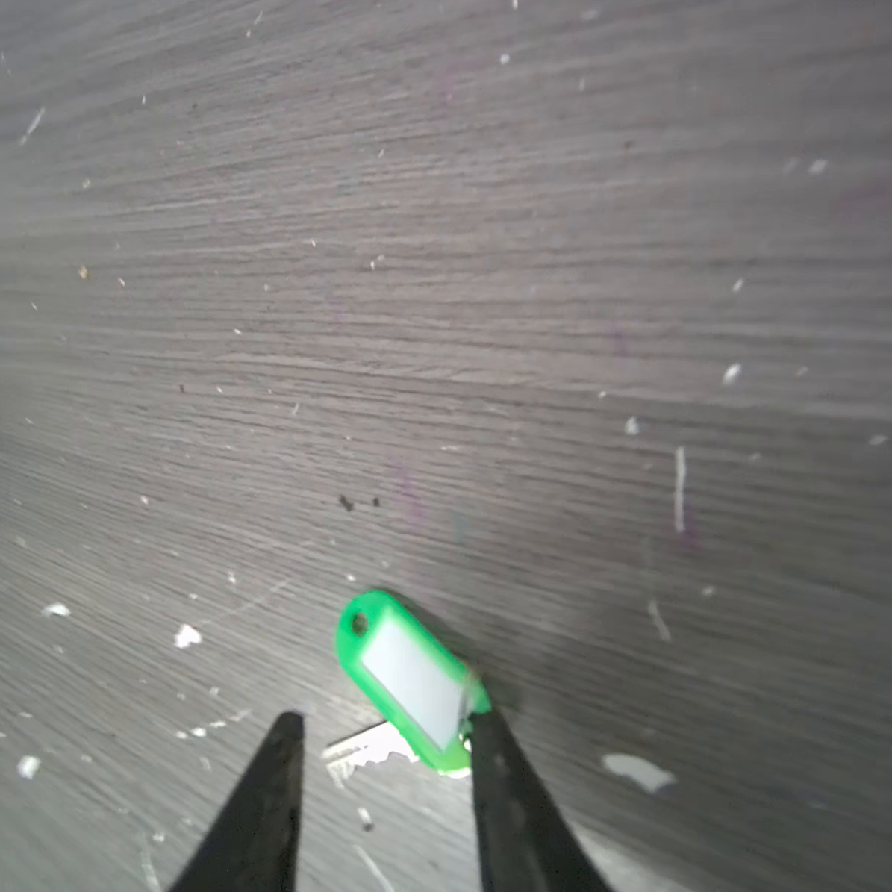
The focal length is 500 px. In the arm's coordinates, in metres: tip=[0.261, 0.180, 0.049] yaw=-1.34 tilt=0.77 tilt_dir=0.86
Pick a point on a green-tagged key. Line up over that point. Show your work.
Green-tagged key: at (408, 678)
Going straight down, the gripper lands at: (449, 686)
Offset right in the picture ~ -0.011 m
Offset up in the picture ~ 0.001 m
Picture right, in the arm's axes = (cos(yaw), sin(yaw)) = (cos(-1.34), sin(-1.34)) = (0.229, -0.973)
Picture up, in the arm's axes = (-sin(yaw), cos(yaw)) = (0.973, 0.229)
Move = offset right * picture right + offset up * picture up = -0.011 * (0.229, -0.973) + 0.001 * (0.973, 0.229) = (-0.002, 0.011) m
Target = tip + move = (0.261, 0.180) + (-0.002, 0.011) = (0.259, 0.191) m
Distance to move = sqrt((-0.002)**2 + 0.011**2) = 0.011 m
Lined up already (within 0.02 m)? 0.011 < 0.02, so yes
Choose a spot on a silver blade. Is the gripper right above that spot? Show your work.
Silver blade: at (369, 751)
Going straight down, the gripper lands at: (449, 686)
Offset right in the picture ~ -0.026 m
Offset up in the picture ~ -0.021 m
Picture right, in the arm's axes = (cos(yaw), sin(yaw)) = (cos(-1.34), sin(-1.34)) = (0.229, -0.973)
Picture up, in the arm's axes = (-sin(yaw), cos(yaw)) = (0.973, 0.229)
Move = offset right * picture right + offset up * picture up = -0.026 * (0.229, -0.973) + (-0.021) * (0.973, 0.229) = (-0.026, 0.020) m
Target = tip + move = (0.261, 0.180) + (-0.026, 0.020) = (0.235, 0.200) m
Distance to move = sqrt((-0.026)**2 + 0.020**2) = 0.033 m
Lined up (within 0.02 m)? 0.033 >= 0.02, so no
